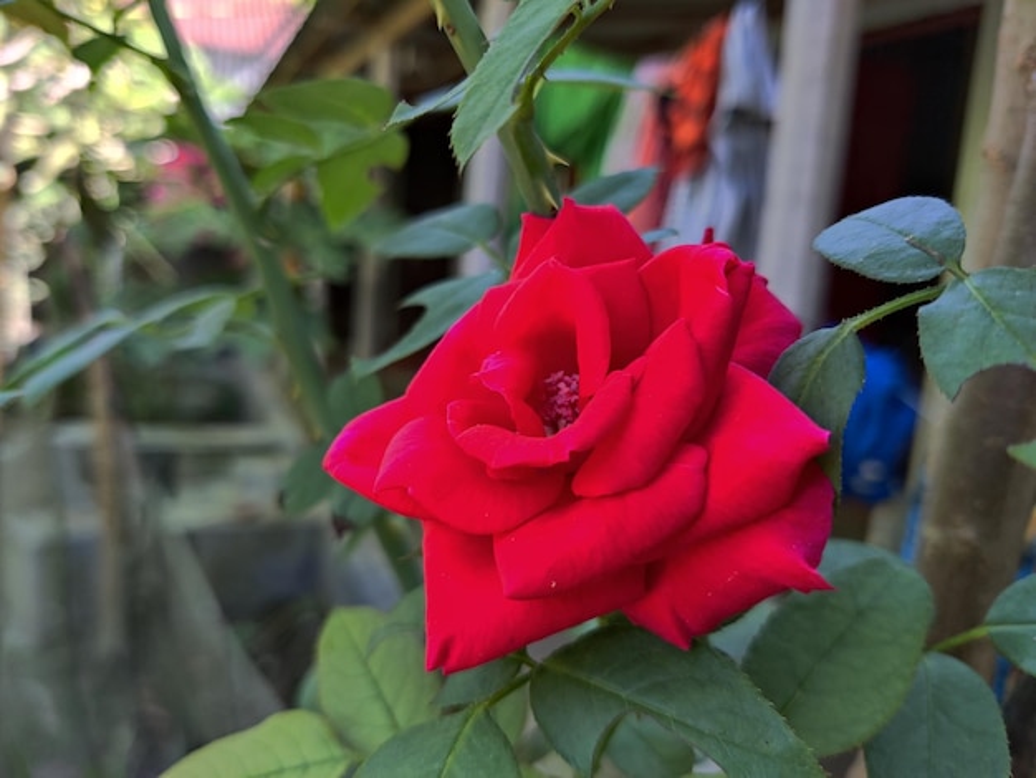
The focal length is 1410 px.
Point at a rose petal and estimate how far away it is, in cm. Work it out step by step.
Location: (494, 614)
Edges: (427, 601), (639, 596)
Apparent span = sqrt((639 - 427)^2 + (601 - 596)^2) = 212 px
True span ≈ 3.8 cm
Distance = focal length * true span / apparent span = 1410 * 3.8 / 212 = 25.3 cm
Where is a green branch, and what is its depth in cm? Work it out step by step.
Location: (894, 307)
Edges: (848, 325), (944, 287)
Apparent span = sqrt((944 - 848)^2 + (325 - 287)^2) = 103 px
True span ≈ 1.9 cm
Distance = focal length * true span / apparent span = 1410 * 1.9 / 103 = 26.0 cm
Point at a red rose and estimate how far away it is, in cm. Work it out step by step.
Location: (598, 446)
Edges: (394, 510), (796, 336)
Apparent span = sqrt((796 - 394)^2 + (510 - 336)^2) = 438 px
True span ≈ 7.8 cm
Distance = focal length * true span / apparent span = 1410 * 7.8 / 438 = 25.1 cm
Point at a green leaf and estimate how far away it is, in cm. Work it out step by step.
Location: (844, 653)
Edges: (788, 722), (912, 570)
Apparent span = sqrt((912 - 788)^2 + (722 - 570)^2) = 196 px
True span ≈ 4.2 cm
Distance = focal length * true span / apparent span = 1410 * 4.2 / 196 = 30.2 cm
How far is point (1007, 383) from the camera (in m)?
0.30
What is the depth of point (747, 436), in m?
0.24
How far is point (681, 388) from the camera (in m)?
0.24
